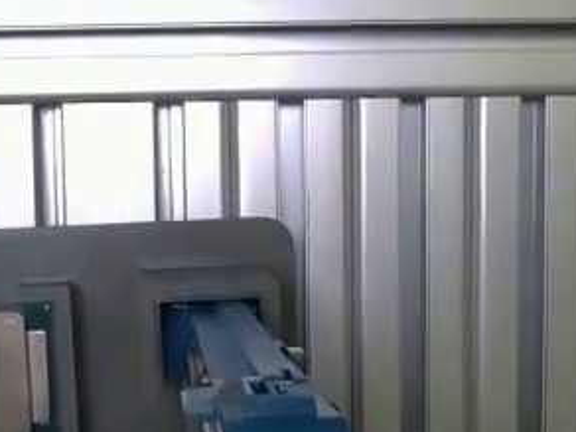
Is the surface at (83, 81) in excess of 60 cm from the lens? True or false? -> False.
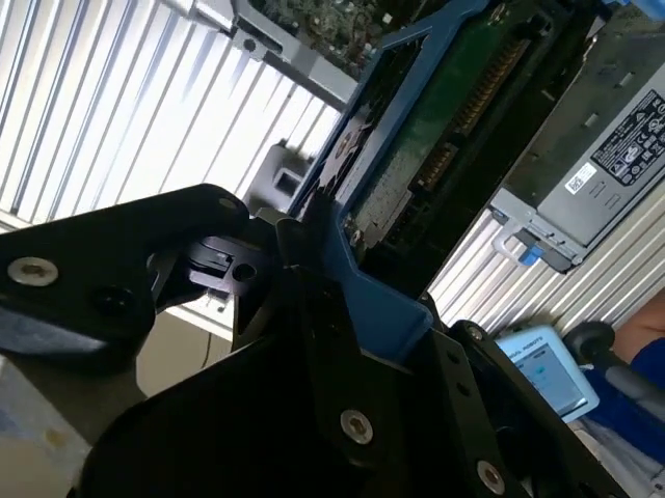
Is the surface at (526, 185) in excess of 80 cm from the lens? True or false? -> False.
